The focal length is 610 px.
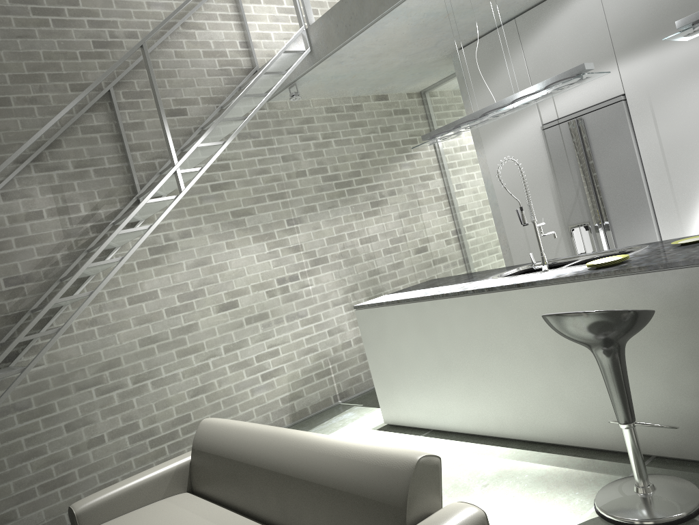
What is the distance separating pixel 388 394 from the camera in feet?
15.3

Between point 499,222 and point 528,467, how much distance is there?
9.69 feet

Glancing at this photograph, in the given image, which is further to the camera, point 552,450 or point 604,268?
point 552,450

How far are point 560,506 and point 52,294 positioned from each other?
372 centimetres

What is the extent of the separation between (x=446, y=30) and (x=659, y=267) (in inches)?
123

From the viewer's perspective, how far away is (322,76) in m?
5.53

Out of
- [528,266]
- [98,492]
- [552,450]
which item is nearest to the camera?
[98,492]

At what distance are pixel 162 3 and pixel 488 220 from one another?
12.9 ft

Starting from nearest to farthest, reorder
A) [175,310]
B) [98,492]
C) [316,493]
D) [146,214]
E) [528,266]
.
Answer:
[316,493]
[98,492]
[528,266]
[146,214]
[175,310]

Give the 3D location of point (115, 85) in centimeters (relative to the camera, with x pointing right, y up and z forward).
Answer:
(-193, 146, 498)

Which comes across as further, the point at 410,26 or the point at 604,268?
the point at 410,26

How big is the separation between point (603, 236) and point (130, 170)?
392cm

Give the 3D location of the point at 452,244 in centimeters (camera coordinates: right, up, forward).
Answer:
(121, 21, 709)

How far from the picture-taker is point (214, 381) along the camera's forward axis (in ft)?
16.9

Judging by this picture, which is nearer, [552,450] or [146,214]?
[552,450]

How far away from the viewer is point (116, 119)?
4.93 meters

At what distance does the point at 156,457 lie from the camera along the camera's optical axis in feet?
15.7

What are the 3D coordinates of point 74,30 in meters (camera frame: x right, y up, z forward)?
(-2.21, 1.87, 4.87)

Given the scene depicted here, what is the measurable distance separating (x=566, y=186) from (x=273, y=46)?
3107mm

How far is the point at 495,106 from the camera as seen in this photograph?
4.09 meters

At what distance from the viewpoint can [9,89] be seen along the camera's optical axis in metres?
4.53

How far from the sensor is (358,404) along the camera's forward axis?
5644 mm

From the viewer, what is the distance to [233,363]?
5278 millimetres
